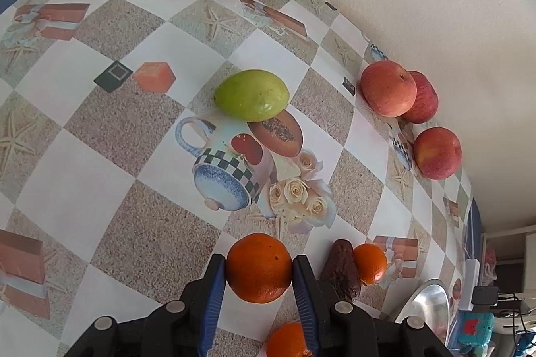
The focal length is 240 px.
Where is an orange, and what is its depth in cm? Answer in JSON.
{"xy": [259, 261], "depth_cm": 11.2}
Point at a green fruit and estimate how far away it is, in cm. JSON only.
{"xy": [252, 95], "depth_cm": 15.4}
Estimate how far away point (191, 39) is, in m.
0.172
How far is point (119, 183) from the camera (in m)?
0.138
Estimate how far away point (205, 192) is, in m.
0.164
